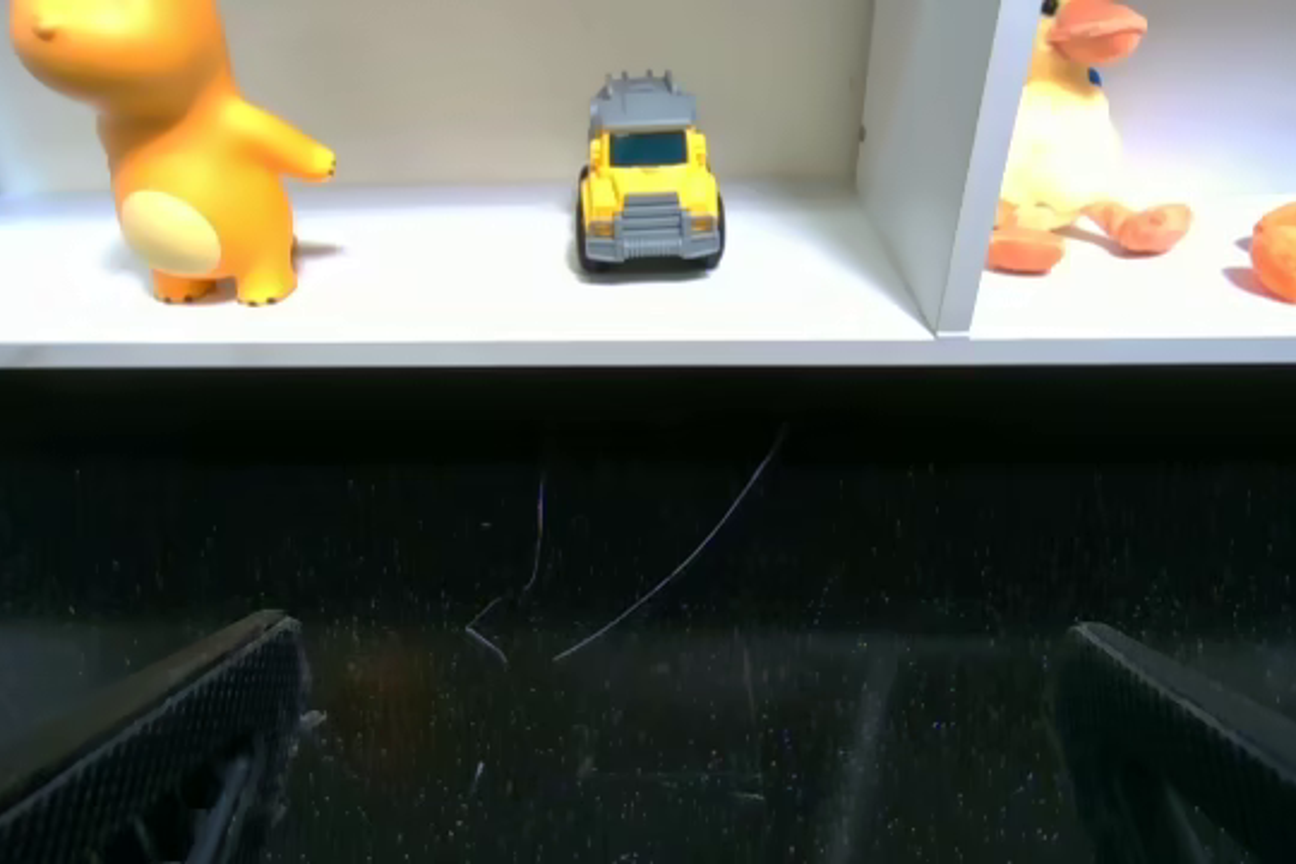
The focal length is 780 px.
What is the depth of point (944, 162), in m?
0.283
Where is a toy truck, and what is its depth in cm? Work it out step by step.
Pixel: (651, 202)
Edges: (581, 174), (708, 169)
Apparent size = √((708 − 581)² + (174 − 169)²) = 127 px
Real size ≈ 5.4 cm
Depth = focal length × real size / apparent size = 780 × 5.4 / 127 = 33.2 cm
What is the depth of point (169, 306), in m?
0.331
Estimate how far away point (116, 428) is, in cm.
44.6
